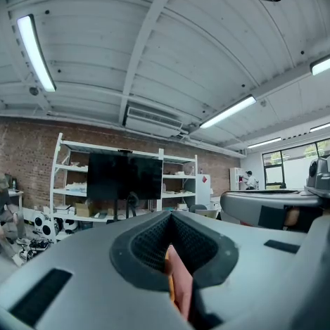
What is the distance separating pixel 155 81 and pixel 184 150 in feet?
7.094

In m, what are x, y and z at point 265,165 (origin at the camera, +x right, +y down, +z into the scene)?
(4.778, 0.096, 3.874)

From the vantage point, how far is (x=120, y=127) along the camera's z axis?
7.613 ft

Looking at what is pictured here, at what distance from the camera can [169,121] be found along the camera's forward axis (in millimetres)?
2237

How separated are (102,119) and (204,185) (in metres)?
3.120

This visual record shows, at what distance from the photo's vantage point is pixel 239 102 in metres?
1.247

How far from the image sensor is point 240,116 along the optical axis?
205.0 cm

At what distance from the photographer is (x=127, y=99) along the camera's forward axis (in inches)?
62.45

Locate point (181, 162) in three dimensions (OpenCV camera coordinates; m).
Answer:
(0.472, -0.058, 2.930)

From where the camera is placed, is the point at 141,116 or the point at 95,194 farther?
the point at 141,116

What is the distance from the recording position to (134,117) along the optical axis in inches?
77.24

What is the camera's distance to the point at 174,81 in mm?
1381

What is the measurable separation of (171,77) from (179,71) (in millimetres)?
146

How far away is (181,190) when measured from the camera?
8.299 ft

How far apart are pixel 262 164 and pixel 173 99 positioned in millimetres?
5097

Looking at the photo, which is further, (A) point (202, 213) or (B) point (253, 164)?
(B) point (253, 164)
